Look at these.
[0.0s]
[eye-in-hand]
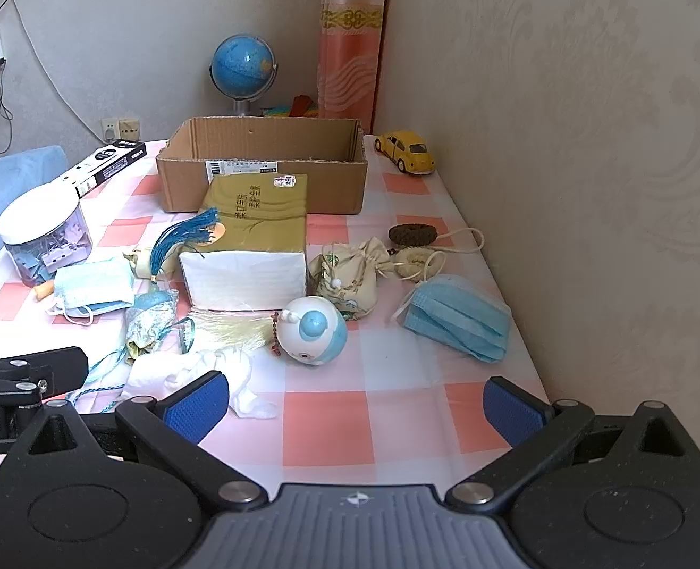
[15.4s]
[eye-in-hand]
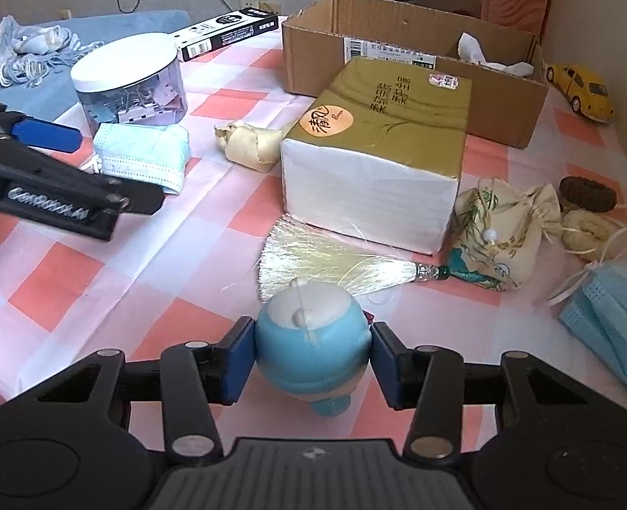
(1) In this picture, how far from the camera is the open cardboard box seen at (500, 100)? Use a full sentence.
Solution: Looking through the camera, the open cardboard box seen at (500, 100) is about 28.3 centimetres away.
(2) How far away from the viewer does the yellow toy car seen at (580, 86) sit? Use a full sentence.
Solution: The yellow toy car seen at (580, 86) lies at roughly 35.5 centimetres from the camera.
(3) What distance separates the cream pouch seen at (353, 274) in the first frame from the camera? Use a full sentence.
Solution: The cream pouch seen at (353, 274) in the first frame sits 32.4 centimetres from the camera.
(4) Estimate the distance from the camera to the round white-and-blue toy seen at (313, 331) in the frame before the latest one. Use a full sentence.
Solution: Relative to the camera, the round white-and-blue toy seen at (313, 331) in the frame before the latest one sits at a depth of 25.4 centimetres.
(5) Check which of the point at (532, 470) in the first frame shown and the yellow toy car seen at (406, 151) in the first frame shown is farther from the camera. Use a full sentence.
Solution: Of the two, the point at (532, 470) in the first frame shown and the yellow toy car seen at (406, 151) in the first frame shown, the farther is the yellow toy car seen at (406, 151) in the first frame shown.
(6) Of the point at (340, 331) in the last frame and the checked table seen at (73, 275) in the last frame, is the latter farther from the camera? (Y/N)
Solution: Y
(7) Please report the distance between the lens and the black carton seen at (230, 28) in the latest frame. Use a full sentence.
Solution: The z-distance from the camera to the black carton seen at (230, 28) in the latest frame is 46.3 centimetres.
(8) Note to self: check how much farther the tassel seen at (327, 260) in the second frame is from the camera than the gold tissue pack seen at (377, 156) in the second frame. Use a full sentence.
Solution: The depth of the tassel seen at (327, 260) in the second frame minus the depth of the gold tissue pack seen at (377, 156) in the second frame comes out to 3.4 centimetres.
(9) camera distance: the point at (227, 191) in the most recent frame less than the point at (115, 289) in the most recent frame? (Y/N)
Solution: N
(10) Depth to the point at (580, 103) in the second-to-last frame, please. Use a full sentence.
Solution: Judging by eye, the point at (580, 103) in the second-to-last frame is 24.1 centimetres from the camera.
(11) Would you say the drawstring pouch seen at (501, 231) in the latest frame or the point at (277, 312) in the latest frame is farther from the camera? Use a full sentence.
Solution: For the drawstring pouch seen at (501, 231) in the latest frame versus the point at (277, 312) in the latest frame, the deeper object is the drawstring pouch seen at (501, 231) in the latest frame.
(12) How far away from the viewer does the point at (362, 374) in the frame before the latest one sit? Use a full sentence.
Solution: The point at (362, 374) in the frame before the latest one has a depth from the camera of 28.3 centimetres.
